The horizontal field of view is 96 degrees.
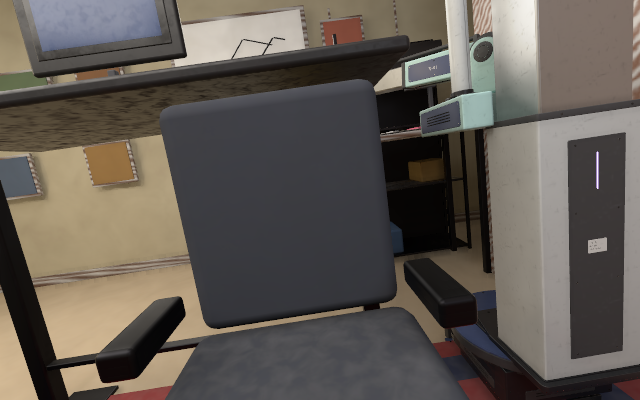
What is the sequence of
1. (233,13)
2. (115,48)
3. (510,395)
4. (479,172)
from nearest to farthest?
(510,395), (115,48), (479,172), (233,13)

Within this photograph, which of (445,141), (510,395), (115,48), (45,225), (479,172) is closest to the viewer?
(510,395)

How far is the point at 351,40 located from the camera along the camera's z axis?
264.3 cm

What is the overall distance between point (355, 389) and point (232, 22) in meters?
2.945

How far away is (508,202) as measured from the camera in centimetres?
75.8

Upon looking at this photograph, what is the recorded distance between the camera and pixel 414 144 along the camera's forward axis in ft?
8.283

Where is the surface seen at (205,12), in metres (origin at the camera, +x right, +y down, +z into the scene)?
(-1.042, -1.706, 2.636)

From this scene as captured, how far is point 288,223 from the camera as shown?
63.4 centimetres

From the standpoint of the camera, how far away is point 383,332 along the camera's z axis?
1.928 ft

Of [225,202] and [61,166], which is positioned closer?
[225,202]

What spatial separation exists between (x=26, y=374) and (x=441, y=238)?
2.814 m

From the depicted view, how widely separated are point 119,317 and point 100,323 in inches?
4.25

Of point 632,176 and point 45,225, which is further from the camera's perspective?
point 45,225

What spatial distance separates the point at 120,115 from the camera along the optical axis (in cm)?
83.4

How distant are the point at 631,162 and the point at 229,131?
89.1 centimetres

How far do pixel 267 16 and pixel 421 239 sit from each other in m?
2.401

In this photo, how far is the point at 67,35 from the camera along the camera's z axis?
1062mm

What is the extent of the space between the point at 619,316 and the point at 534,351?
210 mm

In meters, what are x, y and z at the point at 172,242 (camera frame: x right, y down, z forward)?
(-1.493, 0.430, 2.933)

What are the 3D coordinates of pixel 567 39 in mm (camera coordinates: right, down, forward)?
(535, -347, 626)

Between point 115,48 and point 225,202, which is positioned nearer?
point 225,202

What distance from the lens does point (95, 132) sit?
1032mm

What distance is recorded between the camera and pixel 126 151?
270.4 cm
